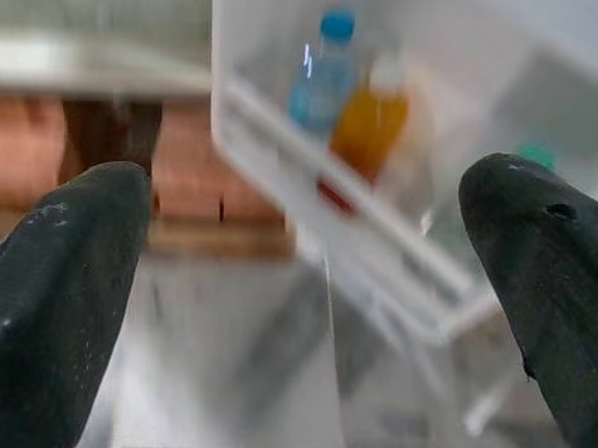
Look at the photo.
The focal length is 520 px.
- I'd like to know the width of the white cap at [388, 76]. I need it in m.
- Something like 0.029 meters.
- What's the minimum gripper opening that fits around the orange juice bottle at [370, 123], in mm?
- Probably around 53 millimeters.
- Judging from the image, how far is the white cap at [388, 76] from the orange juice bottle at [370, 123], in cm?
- roughly 4.6 centimeters
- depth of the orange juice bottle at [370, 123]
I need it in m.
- Close to 0.455 meters.
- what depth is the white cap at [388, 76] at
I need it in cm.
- About 43.3 centimeters from the camera.
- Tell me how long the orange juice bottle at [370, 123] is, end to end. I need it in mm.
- It measures roughly 100 millimeters.
